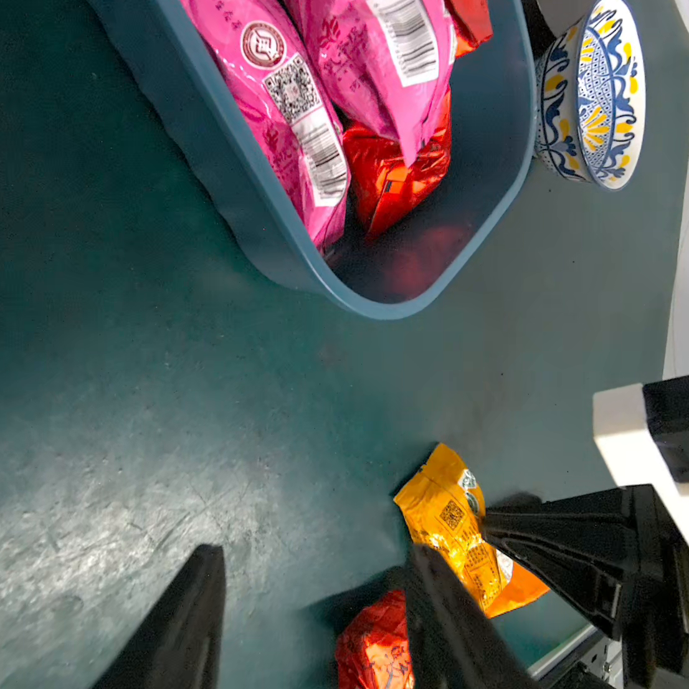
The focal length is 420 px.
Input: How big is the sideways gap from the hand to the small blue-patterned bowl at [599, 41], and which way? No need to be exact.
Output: 0.20 m right
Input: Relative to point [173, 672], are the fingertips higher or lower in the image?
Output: Higher
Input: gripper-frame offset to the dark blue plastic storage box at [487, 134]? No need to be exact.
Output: 0.08 m right; 0.08 m up; 0.16 m forward
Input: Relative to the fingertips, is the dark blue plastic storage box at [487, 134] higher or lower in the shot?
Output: Higher
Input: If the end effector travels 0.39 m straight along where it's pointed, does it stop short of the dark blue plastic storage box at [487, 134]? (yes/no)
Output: No
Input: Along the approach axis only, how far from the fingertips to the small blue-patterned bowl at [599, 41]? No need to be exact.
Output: Roughly 0.30 m
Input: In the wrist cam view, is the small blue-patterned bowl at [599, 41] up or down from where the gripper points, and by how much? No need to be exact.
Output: 0.13 m up
